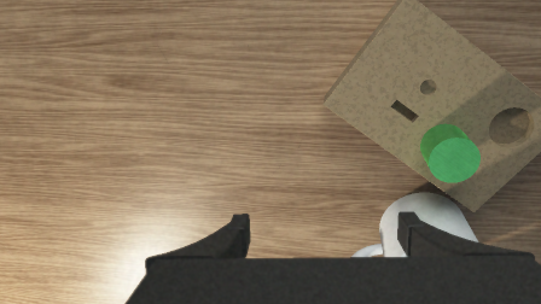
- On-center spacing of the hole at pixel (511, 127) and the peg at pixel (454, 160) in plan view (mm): 53
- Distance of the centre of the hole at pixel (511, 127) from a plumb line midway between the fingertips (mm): 142
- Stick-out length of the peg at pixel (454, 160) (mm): 33
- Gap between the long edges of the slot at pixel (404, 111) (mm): 7
